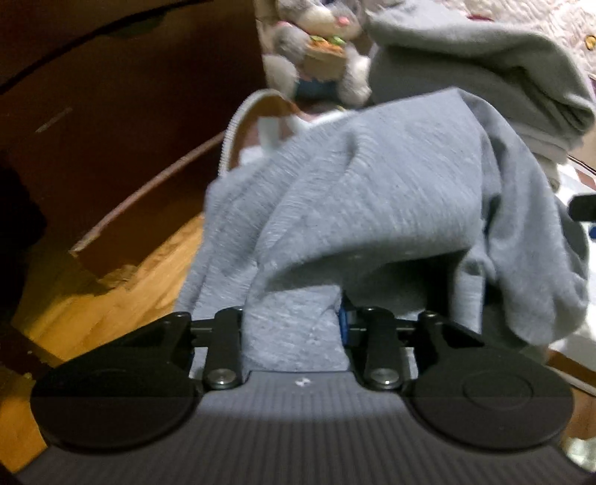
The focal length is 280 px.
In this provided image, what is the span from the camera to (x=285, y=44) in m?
0.457

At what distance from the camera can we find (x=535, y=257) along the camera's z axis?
11.3 centimetres

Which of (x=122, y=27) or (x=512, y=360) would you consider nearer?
(x=512, y=360)

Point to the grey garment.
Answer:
(373,194)

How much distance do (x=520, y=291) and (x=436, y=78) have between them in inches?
8.55

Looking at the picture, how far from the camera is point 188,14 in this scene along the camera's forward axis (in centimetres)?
22.1

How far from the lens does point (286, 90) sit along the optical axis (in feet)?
1.486

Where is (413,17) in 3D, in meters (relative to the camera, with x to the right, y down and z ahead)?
(0.110, -0.210, 0.196)

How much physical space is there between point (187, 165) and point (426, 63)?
301 millimetres

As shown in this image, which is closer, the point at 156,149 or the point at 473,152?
the point at 473,152

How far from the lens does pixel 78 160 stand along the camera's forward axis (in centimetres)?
20.5

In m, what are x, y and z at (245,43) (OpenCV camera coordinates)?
(-0.075, -0.251, 0.304)

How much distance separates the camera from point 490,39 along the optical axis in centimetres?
16.0

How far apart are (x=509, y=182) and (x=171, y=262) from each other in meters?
0.352

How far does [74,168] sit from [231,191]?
0.576ft

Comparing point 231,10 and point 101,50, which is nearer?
point 101,50

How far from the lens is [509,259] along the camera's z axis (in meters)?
0.130

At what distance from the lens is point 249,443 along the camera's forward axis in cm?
4.0
